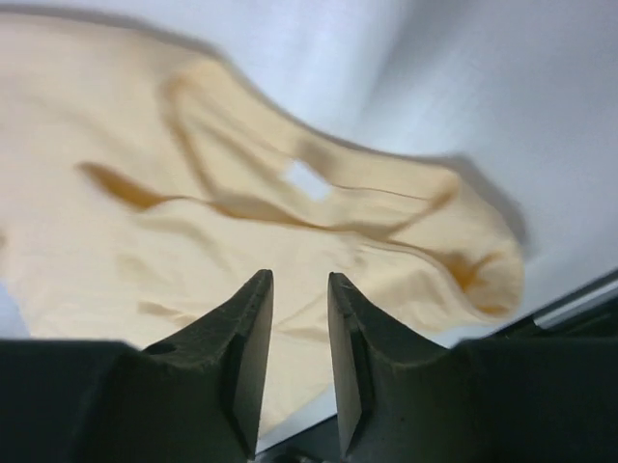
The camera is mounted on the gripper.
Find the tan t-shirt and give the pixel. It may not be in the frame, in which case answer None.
(192, 193)
